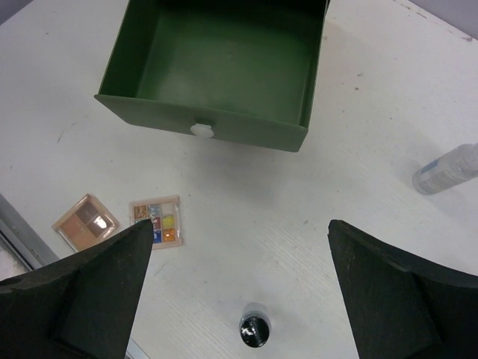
When the gripper slides sideways to push the multicolour palette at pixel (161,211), which side of the gripper trails, left or right, from the camera's view? right
Scanning the photo from its right edge to its left, does the centre come before or after the multicolour palette? before
